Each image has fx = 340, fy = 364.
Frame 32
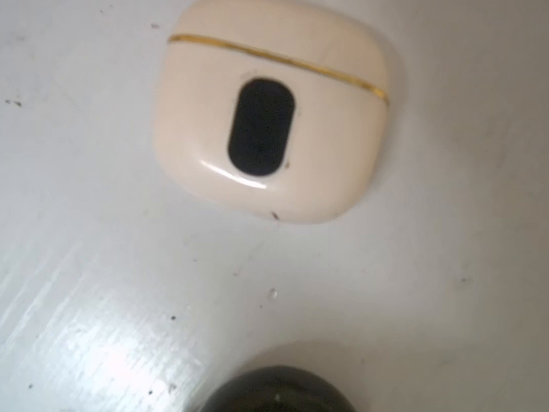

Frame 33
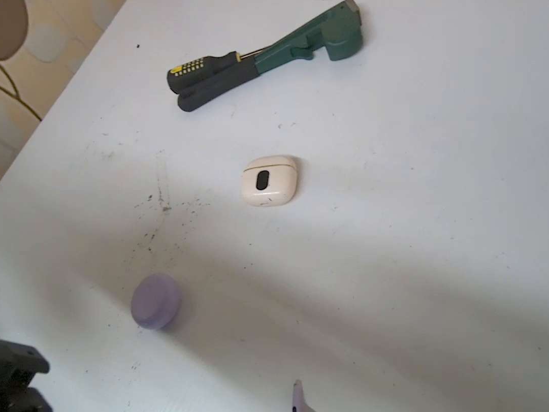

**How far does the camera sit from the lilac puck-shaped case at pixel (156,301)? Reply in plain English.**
Somewhere near 30.7 cm.

